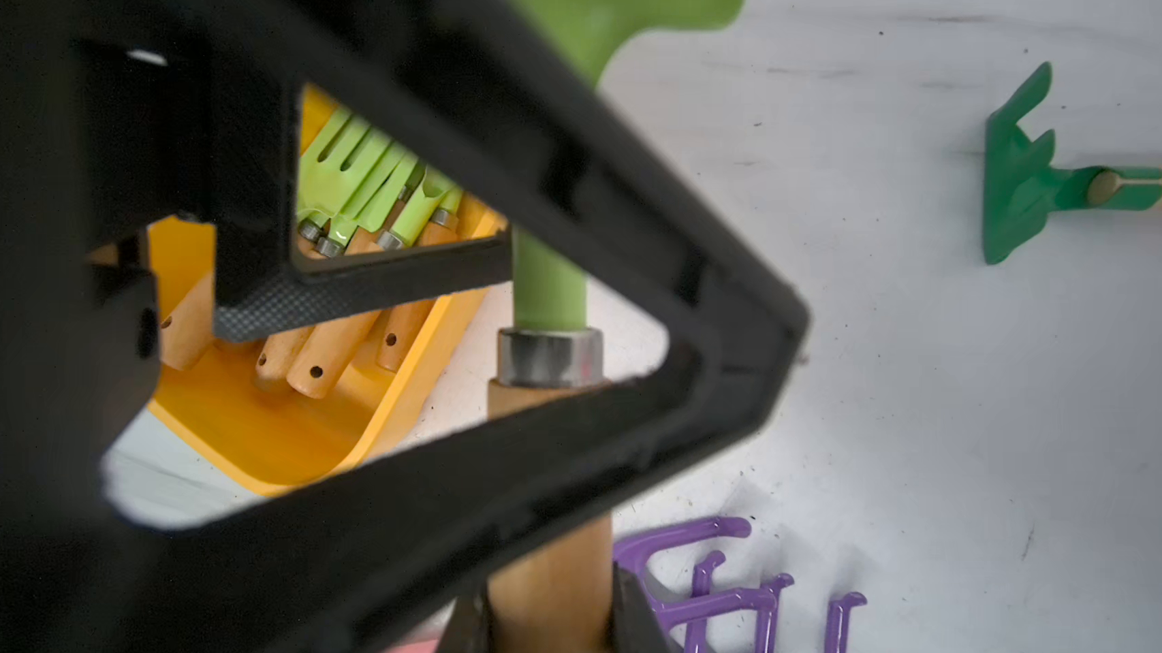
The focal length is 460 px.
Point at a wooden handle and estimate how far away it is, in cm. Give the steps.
Location: (550, 594)
Edges: (491, 629), (608, 629)
Apparent size = 608 - 491 = 117 px
Real size ≈ 1.9 cm
Depth = focal length · real size / apparent size = 460 · 1.9 / 117 = 7.5 cm
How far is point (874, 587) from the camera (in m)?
0.216
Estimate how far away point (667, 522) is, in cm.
23.4
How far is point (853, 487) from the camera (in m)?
0.222
